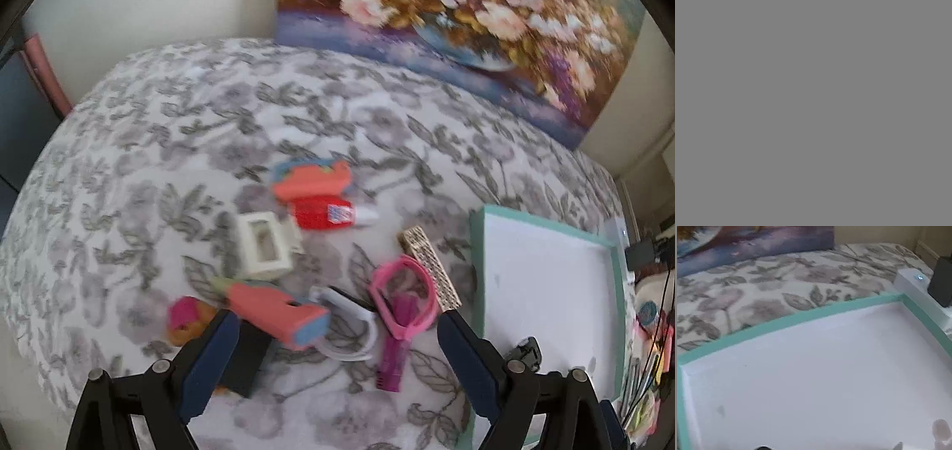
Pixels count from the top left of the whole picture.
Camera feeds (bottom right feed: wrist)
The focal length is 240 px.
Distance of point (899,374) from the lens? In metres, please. 0.243 m
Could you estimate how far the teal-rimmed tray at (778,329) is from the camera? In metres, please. 0.257 m
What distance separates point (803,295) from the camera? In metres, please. 0.338 m
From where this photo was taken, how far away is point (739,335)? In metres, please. 0.239 m
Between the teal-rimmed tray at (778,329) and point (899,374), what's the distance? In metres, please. 0.139 m
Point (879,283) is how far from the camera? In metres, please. 0.374 m
